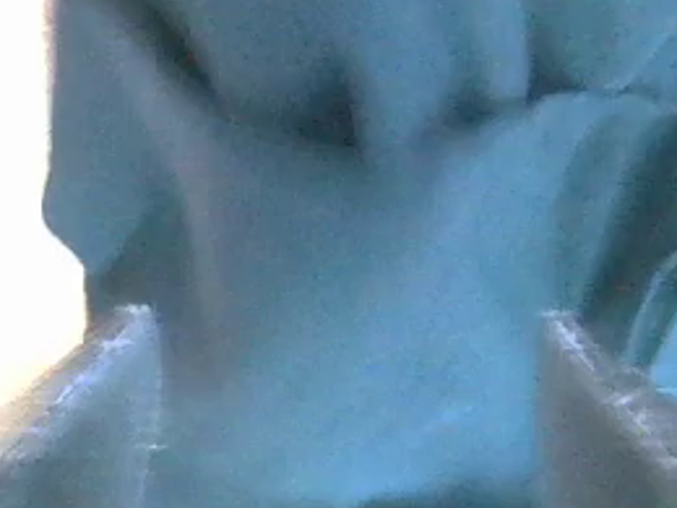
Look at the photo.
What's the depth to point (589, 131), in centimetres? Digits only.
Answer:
22.4
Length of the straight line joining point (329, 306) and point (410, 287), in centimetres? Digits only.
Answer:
1.8
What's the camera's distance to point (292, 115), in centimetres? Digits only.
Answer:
20.3
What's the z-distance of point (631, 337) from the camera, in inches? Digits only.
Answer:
9.4
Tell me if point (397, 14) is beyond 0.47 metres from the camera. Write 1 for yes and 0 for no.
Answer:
0
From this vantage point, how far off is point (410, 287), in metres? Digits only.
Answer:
0.214
